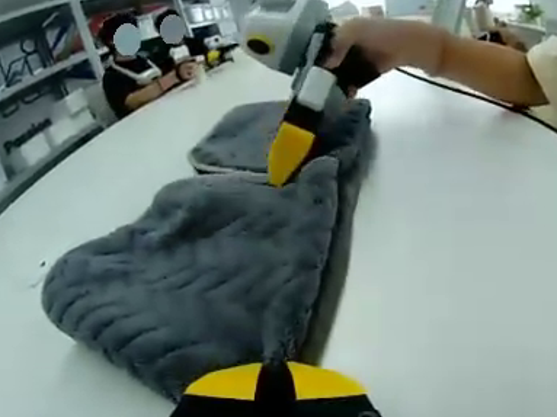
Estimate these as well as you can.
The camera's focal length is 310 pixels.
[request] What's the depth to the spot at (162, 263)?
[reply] It's 7.1 inches away.
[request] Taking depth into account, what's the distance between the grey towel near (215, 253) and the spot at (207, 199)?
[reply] It comes to 1.8 inches.
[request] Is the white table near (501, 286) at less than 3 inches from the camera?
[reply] No
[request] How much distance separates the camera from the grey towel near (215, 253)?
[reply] 7.4 inches or so.
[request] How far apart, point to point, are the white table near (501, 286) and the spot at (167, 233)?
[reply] Somewhere around 8.4 inches.
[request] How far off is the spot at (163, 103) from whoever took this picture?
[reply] It's roughly 40.9 inches from the lens.
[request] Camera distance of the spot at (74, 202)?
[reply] Around 17.2 inches.
